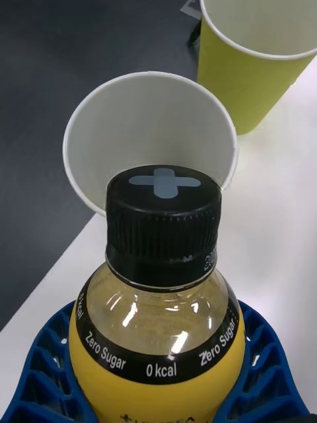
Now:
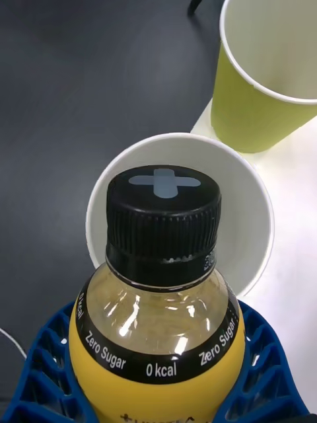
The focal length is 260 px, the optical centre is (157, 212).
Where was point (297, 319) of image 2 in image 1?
[269, 291]
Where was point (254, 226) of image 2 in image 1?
[222, 161]
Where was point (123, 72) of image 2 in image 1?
hidden
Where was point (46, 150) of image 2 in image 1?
[42, 151]
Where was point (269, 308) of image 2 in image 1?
[241, 279]
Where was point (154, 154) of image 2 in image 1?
[134, 95]
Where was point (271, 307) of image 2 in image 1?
[243, 278]
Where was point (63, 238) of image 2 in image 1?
[48, 236]
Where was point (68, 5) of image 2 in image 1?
[80, 29]
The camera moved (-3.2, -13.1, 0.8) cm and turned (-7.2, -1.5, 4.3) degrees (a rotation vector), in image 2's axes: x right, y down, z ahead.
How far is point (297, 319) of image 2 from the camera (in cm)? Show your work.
In image 1: (269, 291)
Lens distortion: small
Without the rotation = (269, 291) rotated by (7.2, 1.5, -4.3) degrees = (278, 249)
Parallax in y = 249 − 319 = -70 px
Pixels from centre = 249 − 212 = 37 px
Depth = (focal length × move down − pixels from centre × move ahead) ÷ parallax = (260 × (-13.1) − 37 × 0.8) ÷ (-70) = (-3406 − 29.6) ÷ (-70) = -3435.6 ÷ (-70) = 49.1 cm
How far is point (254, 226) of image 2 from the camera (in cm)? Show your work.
In image 1: (222, 161)
Lens distortion: small
Without the rotation = (222, 161) rotated by (7.2, 1.5, -4.3) degrees = (226, 120)
Parallax in y = 120 − 226 = -106 px
Pixels from centre = 120 − 212 = -92 px
Depth = (focal length × move down − pixels from centre × move ahead) ÷ parallax = (260 × (-13.1) − (-92) × 0.8) ÷ (-106) = (-3406 − (-73.6)) ÷ (-106) = -3332.4 ÷ (-106) = 31.4 cm
